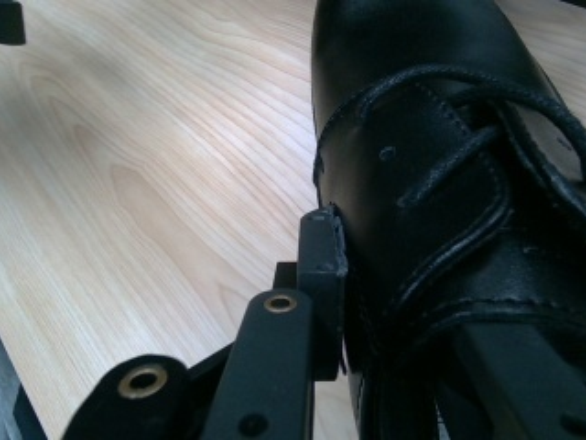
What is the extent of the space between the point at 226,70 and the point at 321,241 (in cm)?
21.4

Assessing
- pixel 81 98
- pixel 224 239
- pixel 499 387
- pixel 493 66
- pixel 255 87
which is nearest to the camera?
pixel 499 387

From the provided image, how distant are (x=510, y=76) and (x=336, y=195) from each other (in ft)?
0.171

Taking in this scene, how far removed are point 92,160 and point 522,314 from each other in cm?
29.6

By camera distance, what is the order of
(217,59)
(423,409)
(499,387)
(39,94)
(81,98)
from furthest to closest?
(39,94)
(81,98)
(217,59)
(423,409)
(499,387)

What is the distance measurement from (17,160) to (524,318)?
36.9 cm

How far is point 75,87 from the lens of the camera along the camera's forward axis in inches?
12.87

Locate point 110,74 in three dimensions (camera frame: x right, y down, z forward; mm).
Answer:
(-139, -112, 315)

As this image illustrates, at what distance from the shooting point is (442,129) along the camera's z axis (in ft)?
0.277

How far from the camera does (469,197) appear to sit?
0.074 m

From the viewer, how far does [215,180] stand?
0.798 feet

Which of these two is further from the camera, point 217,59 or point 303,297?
point 217,59

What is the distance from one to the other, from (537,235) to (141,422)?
7.0 cm

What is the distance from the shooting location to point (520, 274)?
6.5cm

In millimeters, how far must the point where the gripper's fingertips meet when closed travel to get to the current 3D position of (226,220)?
132

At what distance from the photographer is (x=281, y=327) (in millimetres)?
67

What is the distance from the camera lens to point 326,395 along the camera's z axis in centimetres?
17.9

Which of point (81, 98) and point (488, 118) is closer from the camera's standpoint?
point (488, 118)

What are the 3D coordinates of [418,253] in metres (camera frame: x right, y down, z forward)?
(0.024, 0.006, 0.073)

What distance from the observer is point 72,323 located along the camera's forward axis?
25.1cm

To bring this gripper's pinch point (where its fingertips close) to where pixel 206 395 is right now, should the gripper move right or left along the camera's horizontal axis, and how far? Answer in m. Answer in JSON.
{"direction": "left", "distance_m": 0.032}

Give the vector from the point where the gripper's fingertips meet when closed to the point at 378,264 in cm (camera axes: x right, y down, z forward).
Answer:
(-0.1, 0.3, -3.2)

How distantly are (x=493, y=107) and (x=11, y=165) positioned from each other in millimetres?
356

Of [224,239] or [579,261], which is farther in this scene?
[224,239]

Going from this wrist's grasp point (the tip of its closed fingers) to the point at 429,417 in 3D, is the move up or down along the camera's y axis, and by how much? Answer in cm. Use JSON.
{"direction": "down", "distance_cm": 3.0}

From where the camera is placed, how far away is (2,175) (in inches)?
12.85

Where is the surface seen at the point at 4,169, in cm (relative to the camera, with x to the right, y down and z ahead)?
(-22.4, -3.9, 32.7)
